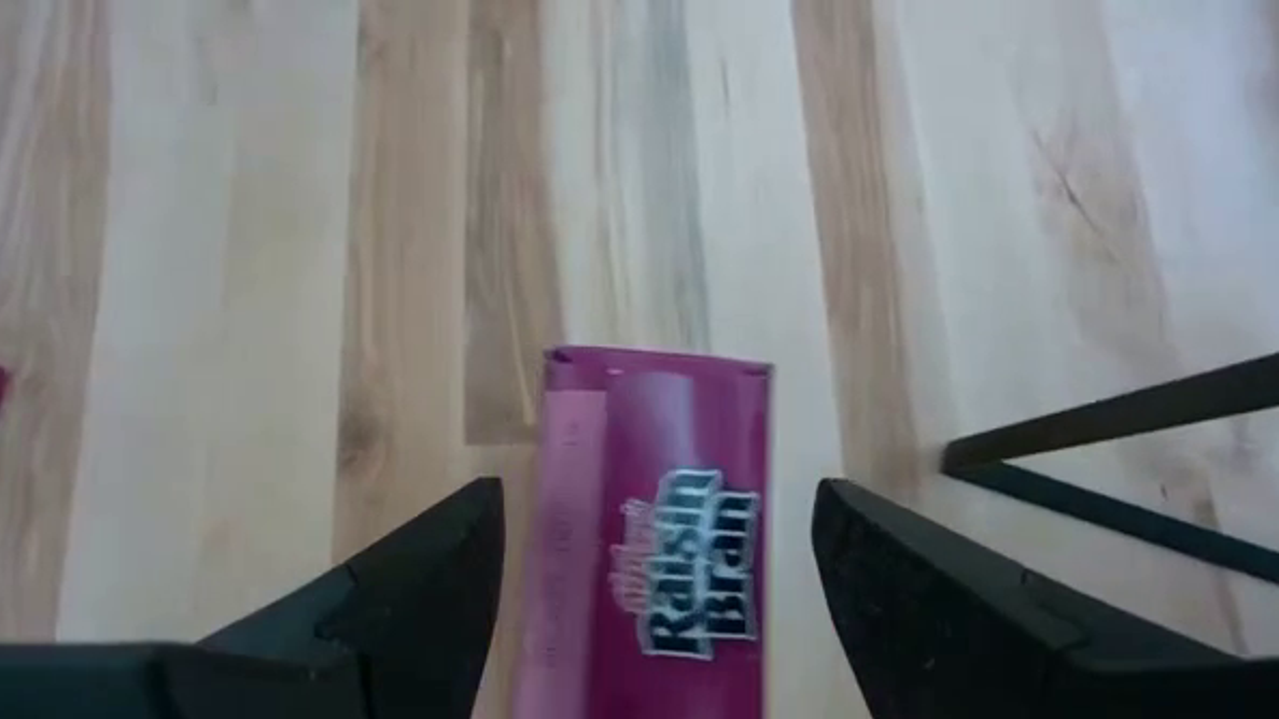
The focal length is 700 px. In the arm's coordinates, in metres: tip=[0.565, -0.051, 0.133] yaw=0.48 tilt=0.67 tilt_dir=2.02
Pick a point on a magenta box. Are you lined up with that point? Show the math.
Magenta box: at (640, 668)
Spot straight below the gripper: (662, 511)
Offset right in the image ≈ -0.004 m
Offset up in the image ≈ -0.024 m
Image right, in the arm's axes = (cos(yaw), sin(yaw)) = (cos(0.48), sin(0.48)) = (0.887, 0.462)
Image up, in the arm's axes = (-sin(yaw), cos(yaw)) = (-0.462, 0.887)
Move = offset right × image right + offset up × image up = -0.004 × (0.887, 0.462) + (-0.024) × (-0.462, 0.887) = (0.008, -0.023) m
New position = tip + move = (0.565, -0.051) + (0.008, -0.023) = (0.573, -0.074) m
Distance to move = √(0.008² + (-0.023)²) = 0.024 m
Lined up (within 0.02 m)? 0.024 ≥ 0.02, so no
